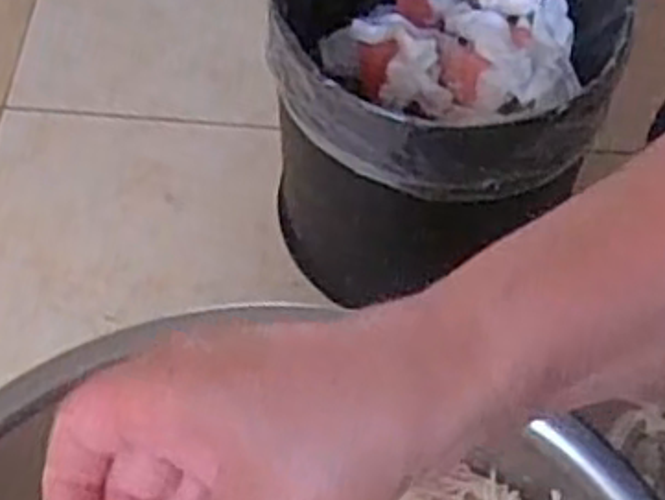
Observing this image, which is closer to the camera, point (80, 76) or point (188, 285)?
point (188, 285)

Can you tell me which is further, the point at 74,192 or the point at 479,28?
the point at 74,192

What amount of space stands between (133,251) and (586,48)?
1.252 ft

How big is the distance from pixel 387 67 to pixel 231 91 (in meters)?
0.272

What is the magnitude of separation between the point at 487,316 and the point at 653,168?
0.073 meters

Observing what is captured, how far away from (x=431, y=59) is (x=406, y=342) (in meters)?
0.450

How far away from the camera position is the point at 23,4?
39.68 inches

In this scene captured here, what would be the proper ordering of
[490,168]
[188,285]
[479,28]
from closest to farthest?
[490,168], [479,28], [188,285]

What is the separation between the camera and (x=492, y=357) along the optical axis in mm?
282

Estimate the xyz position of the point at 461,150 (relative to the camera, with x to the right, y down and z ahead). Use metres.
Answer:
(0.075, -0.058, 0.631)

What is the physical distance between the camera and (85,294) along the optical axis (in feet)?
2.771

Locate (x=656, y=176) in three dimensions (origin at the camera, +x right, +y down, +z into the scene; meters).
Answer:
(0.094, -0.021, 0.311)

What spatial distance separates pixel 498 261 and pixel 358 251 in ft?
1.635

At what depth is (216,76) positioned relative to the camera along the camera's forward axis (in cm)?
96.7

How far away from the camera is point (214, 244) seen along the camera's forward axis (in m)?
0.861

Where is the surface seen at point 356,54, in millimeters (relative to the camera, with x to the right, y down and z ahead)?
(16, -130, 725)

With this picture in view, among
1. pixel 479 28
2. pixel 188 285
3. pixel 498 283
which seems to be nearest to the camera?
pixel 498 283

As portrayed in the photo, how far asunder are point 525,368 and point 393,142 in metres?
0.359

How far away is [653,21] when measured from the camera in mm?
1021

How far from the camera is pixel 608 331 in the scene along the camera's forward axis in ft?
0.979

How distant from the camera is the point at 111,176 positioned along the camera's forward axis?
35.14 inches

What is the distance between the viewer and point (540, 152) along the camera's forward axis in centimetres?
64.7

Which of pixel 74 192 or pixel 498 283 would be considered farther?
pixel 74 192
